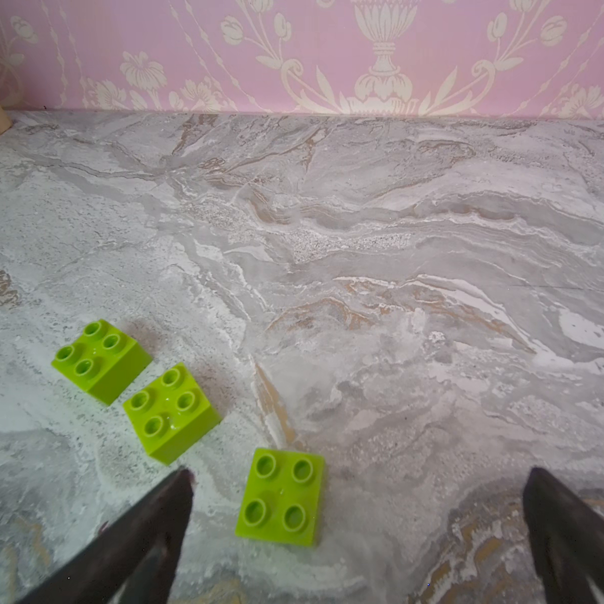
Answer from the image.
### What's the distance between the gripper's fingertips and the small square lego brick seen at <283, 492>?
A: 11 centimeters
B: 6 centimeters
B

